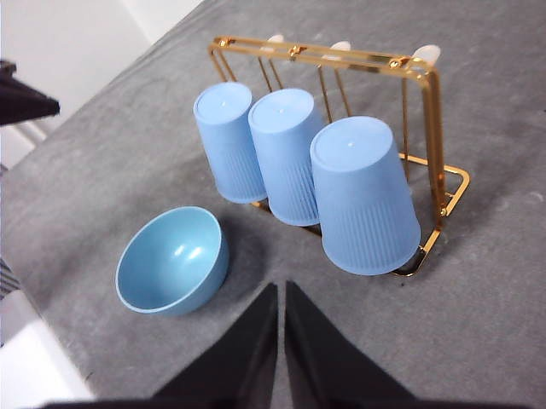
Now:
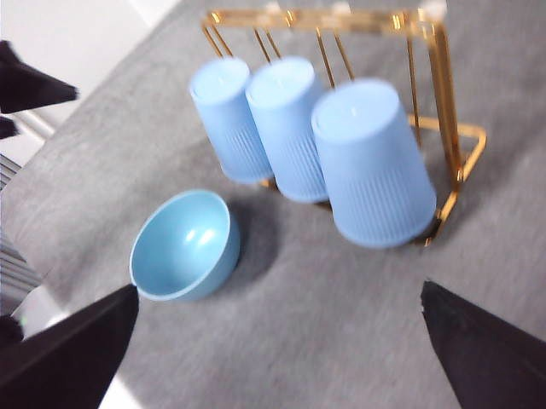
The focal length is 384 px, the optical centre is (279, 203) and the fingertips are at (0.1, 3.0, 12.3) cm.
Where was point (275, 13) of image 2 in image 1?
[282, 44]
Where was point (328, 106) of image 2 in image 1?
[325, 136]
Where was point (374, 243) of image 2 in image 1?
[359, 270]
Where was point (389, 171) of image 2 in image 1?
[379, 203]
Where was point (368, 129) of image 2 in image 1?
[362, 161]
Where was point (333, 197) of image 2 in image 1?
[324, 223]
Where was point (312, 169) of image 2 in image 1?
[306, 195]
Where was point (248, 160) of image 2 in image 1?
[243, 181]
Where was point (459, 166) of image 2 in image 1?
[443, 202]
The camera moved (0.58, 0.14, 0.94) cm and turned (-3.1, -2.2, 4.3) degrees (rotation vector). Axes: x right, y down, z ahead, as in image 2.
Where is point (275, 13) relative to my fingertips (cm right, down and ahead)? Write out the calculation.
Same point in image 1: (282, 44)
Lens distortion: small
With the camera's turn undone = (282, 44) rotated by (3.1, 2.2, -4.3) degrees = (284, 19)
Disparity in x = 284 − 275 = 9 px, too small to triangulate
Depth ≈ 29.1 cm
Right of the camera = (x − centre x) × depth / focal length = (275 − 279) × 29.1 / 384 = -0.3 cm
Down from the camera = (y − centre y) × depth / focal length = (13 − 203) × 29.1 / 384 = -14.4 cm
Offset = (right, down, depth) − fingertips = (-0.3, -14.4, 29.1) − (0.1, 3.0, 12.3) = (-0.4, -17.4, 16.8) cm
Between the fingers? no
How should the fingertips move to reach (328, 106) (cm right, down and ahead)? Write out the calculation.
Same point in image 1: (325, 136)
Lens distortion: small
With the camera's turn undone = (325, 136) rotated by (3.1, 2.2, -4.3) degrees = (335, 110)
Disparity in x = 335 − 328 = 7 px, too small to triangulate
Depth ≈ 25.6 cm
Right of the camera = (x − centre x) × depth / focal length = (328 − 279) × 25.6 / 384 = 3.3 cm
Down from the camera = (y − centre y) × depth / focal length = (106 − 203) × 25.6 / 384 = -6.5 cm
Offset = (right, down, depth) − fingertips = (3.3, -6.5, 25.6) − (0.1, 3.0, 12.3) = (3.2, -9.5, 13.3) cm
Between the fingers? no
